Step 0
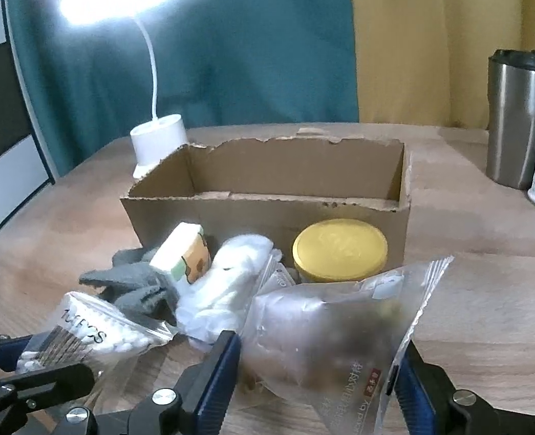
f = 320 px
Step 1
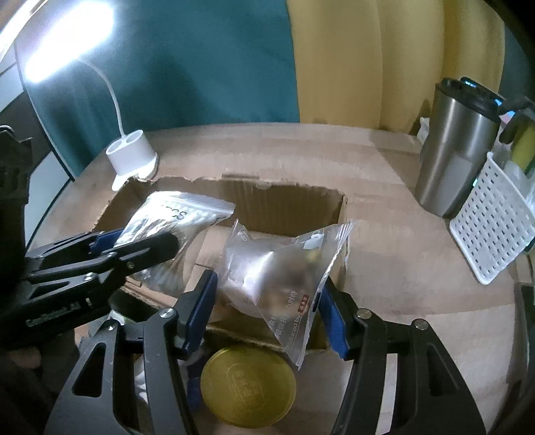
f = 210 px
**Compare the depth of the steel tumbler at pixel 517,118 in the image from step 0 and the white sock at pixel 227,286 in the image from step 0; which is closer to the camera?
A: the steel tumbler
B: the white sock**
B

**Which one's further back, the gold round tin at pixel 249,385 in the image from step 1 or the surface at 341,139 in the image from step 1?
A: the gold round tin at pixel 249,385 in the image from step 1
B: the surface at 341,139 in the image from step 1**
B

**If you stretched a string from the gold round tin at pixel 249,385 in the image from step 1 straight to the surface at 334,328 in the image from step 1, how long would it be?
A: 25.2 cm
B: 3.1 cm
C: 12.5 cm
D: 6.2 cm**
D

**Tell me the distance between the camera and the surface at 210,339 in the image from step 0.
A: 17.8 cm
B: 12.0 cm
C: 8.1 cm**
A

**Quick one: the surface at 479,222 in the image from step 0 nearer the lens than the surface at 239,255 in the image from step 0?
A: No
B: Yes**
A

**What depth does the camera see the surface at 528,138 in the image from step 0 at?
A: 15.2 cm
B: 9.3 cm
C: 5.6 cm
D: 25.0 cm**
D

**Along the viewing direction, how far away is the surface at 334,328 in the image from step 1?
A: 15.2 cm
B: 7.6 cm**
B

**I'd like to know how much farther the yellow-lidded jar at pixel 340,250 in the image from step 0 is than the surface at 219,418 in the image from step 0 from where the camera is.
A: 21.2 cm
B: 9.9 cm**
B

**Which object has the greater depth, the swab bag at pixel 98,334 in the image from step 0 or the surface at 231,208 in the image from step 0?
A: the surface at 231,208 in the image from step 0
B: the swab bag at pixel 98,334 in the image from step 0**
A

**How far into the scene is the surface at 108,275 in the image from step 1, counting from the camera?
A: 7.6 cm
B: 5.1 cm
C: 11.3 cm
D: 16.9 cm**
A

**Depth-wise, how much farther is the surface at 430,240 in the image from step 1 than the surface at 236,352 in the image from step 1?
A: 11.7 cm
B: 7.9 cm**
B

